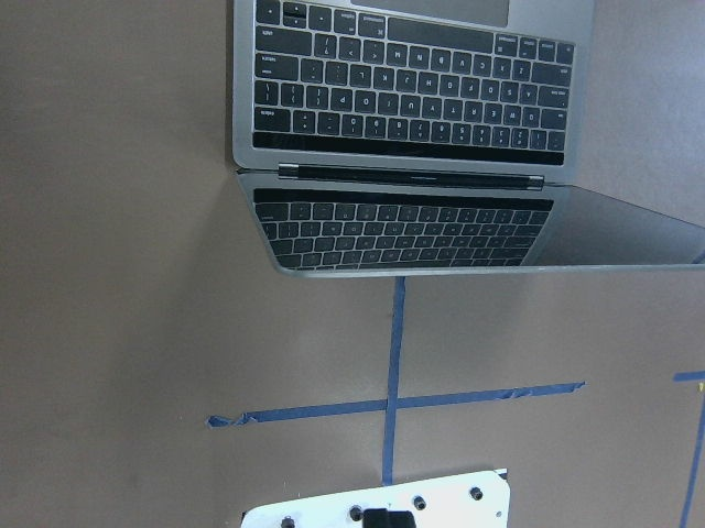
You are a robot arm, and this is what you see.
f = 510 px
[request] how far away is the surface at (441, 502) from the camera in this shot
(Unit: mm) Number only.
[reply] 482
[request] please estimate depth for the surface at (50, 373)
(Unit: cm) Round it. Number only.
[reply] 37
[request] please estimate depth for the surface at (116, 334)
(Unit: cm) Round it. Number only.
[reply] 38
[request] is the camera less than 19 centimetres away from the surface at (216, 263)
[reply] Nope
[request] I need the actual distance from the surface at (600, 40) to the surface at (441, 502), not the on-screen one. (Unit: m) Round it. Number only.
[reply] 0.45
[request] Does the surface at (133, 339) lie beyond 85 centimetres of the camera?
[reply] Nope
